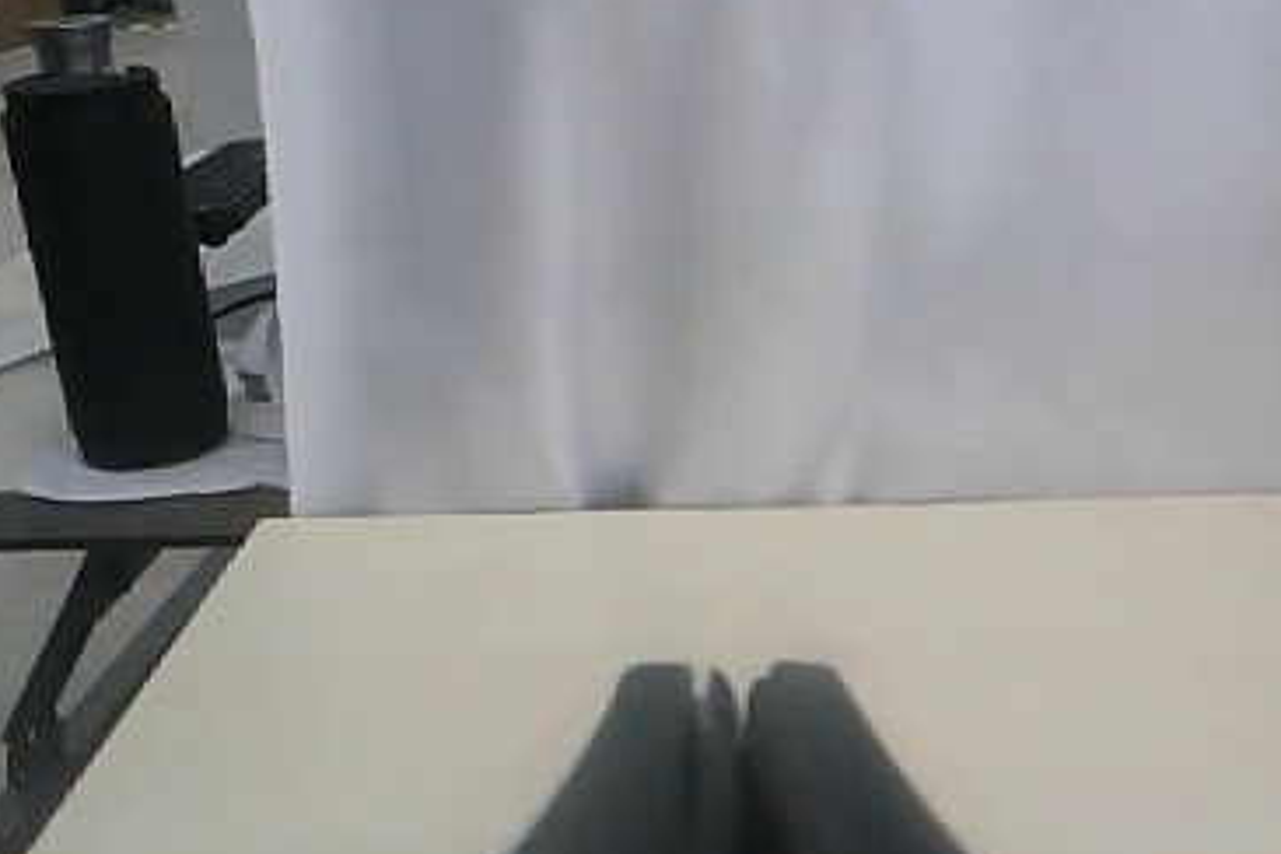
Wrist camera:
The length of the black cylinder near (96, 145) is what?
close to 177 millimeters
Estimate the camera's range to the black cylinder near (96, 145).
It's about 749 millimeters away.
